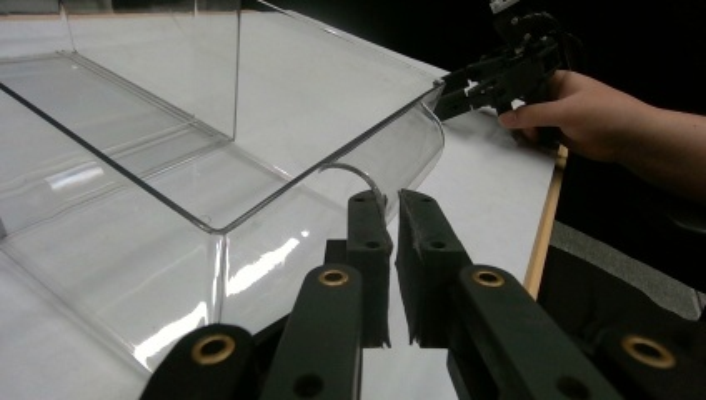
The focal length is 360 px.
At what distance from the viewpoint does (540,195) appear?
33.3cm

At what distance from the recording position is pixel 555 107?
355 millimetres

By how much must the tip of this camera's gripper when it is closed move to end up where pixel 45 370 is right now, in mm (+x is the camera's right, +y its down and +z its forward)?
(-127, 58, 24)

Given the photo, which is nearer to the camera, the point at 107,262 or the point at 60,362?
the point at 60,362

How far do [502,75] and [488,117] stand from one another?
0.373 feet

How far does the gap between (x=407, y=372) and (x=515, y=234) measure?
156mm

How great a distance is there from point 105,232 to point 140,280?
0.040m

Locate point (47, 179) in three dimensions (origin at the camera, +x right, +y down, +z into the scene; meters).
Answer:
(-0.180, -0.012, 0.211)

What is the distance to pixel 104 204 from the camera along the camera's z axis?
0.677 feet

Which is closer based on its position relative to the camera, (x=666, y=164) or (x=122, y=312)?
(x=122, y=312)

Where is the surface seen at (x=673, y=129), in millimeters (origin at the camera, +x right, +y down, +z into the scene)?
(294, -65, 330)

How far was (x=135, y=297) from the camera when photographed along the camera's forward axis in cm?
16.8

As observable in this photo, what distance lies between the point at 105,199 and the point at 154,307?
0.277ft

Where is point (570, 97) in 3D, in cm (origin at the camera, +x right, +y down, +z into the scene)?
(21.4, -10.2, 35.4)

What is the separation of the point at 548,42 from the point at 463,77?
10.5cm

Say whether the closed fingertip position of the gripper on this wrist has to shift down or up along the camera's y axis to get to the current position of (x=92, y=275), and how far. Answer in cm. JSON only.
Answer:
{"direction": "down", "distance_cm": 2.9}

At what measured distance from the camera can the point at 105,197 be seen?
0.211 metres

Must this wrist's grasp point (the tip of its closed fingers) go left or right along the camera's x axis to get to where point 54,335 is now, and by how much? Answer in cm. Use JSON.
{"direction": "left", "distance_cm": 13.2}

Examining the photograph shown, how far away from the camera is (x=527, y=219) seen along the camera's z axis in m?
0.298

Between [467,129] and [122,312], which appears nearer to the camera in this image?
[122,312]

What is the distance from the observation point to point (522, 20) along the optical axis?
0.340 m

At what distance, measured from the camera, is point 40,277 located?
165 millimetres

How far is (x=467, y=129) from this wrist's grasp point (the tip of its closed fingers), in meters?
0.334

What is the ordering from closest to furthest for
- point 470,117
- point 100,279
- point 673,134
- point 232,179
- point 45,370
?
1. point 45,370
2. point 100,279
3. point 232,179
4. point 673,134
5. point 470,117

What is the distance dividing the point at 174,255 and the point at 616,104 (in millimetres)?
393

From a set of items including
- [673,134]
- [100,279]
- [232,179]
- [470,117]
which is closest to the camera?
[100,279]

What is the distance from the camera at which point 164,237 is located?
0.198m
